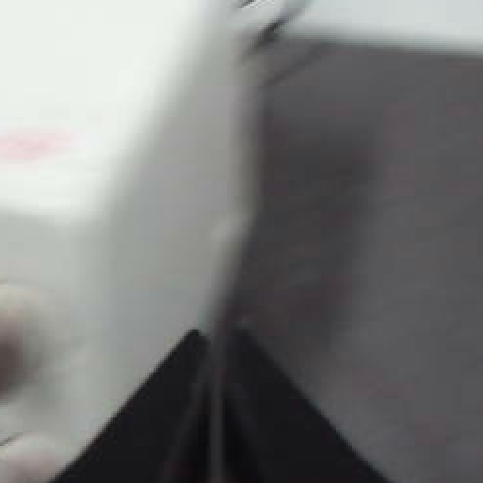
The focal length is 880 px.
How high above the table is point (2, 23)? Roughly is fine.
207 millimetres.
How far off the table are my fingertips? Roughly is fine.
265 millimetres.
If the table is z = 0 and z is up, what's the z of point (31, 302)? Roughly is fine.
171 millimetres.
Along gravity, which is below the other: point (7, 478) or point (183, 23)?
Point (7, 478).
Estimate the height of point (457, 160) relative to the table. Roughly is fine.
0 millimetres.
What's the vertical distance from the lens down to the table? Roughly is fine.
361 millimetres.
